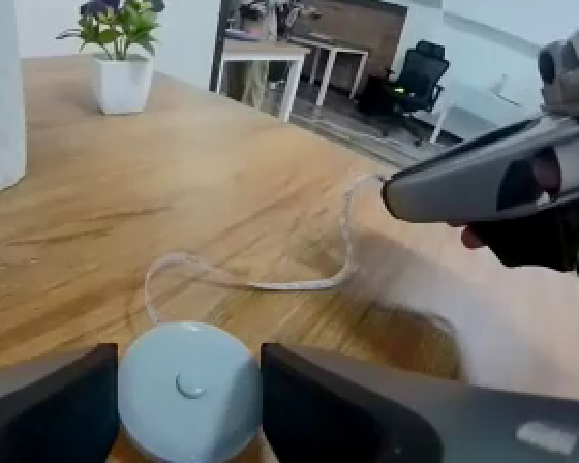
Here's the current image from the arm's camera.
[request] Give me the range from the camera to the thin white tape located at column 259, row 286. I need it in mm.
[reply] ~179 mm
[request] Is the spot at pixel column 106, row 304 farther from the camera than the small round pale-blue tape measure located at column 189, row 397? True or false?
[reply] True
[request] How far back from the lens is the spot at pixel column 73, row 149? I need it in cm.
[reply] ~22.7 cm
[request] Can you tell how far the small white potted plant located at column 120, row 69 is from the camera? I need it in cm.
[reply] ~27.7 cm
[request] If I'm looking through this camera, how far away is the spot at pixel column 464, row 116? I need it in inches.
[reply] ~141.2 in
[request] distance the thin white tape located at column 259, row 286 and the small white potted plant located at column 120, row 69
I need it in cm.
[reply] ~28.1 cm
